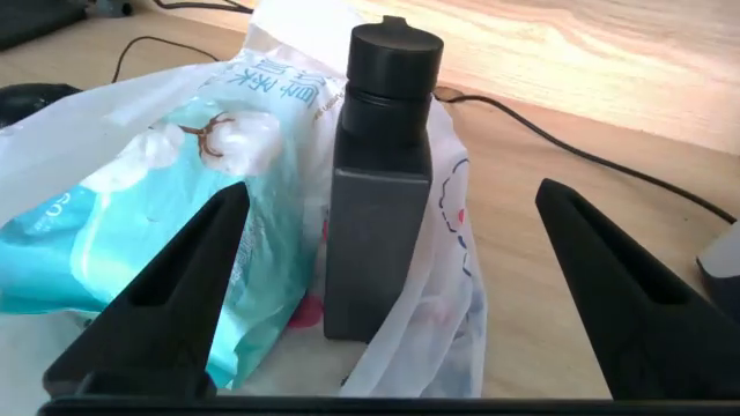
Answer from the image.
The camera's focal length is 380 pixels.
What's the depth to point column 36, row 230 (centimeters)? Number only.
13.4
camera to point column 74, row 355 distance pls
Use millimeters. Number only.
63
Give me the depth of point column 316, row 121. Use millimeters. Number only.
193
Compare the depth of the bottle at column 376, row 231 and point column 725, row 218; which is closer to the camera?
bottle at column 376, row 231
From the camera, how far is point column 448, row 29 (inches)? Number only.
18.4
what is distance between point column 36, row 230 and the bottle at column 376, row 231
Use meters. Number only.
0.123
